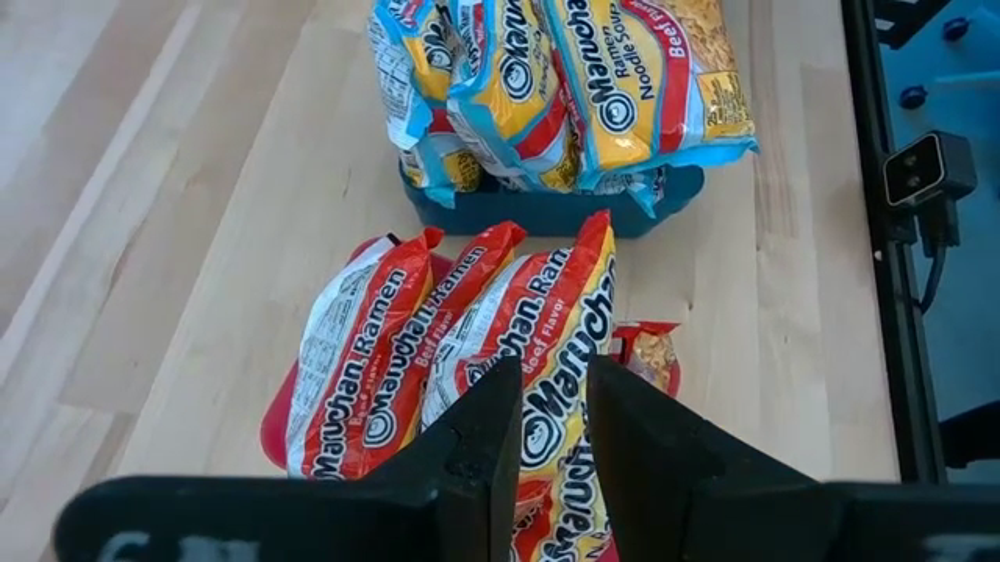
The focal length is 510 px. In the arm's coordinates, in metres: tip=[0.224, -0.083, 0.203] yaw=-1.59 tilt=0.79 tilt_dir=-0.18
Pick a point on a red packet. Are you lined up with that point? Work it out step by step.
Red packet: at (546, 359)
Where the gripper would land if lowered vertically: (469, 464)
Gap right in the picture ≈ 0.016 m
Gap up in the picture ≈ 0.024 m
Picture right, in the arm's axes = (cos(yaw), sin(yaw)) = (cos(-1.59), sin(-1.59)) = (-0.019, -1.000)
Picture up, in the arm's axes = (-sin(yaw), cos(yaw)) = (1.000, -0.019)
Move = gap right × picture right + gap up × picture up = 0.016 × (-0.019, -1.000) + 0.024 × (1.000, -0.019) = (0.024, -0.016) m
Target = tip + move = (0.224, -0.083) + (0.024, -0.016) = (0.248, -0.099) m
Length of the move = √(0.024² + (-0.016)²) = 0.029 m
Lined up (within 0.02 m)? 0.029 ≥ 0.02, so no
